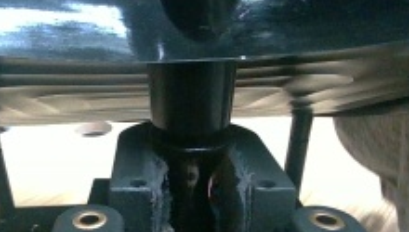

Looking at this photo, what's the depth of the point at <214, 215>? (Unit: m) 0.097
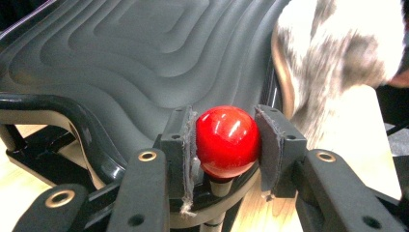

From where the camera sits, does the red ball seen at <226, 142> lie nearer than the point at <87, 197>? No.
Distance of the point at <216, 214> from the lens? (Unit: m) 0.127
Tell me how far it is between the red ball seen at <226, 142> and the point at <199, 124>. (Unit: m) 0.018
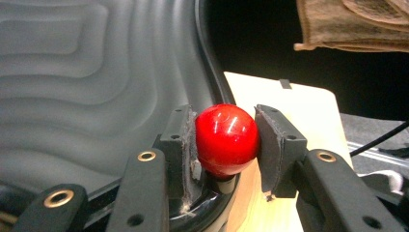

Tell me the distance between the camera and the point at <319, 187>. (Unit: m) 0.061
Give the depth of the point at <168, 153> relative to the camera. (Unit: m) 0.076
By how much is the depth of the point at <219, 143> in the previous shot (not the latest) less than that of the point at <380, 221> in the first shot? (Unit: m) 0.282
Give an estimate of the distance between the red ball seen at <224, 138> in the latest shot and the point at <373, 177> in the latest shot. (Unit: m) 0.292
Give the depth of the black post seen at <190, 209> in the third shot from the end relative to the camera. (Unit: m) 0.096
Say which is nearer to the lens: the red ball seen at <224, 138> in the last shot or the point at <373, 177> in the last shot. red ball seen at <224, 138> in the last shot
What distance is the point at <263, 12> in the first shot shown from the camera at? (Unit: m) 0.068
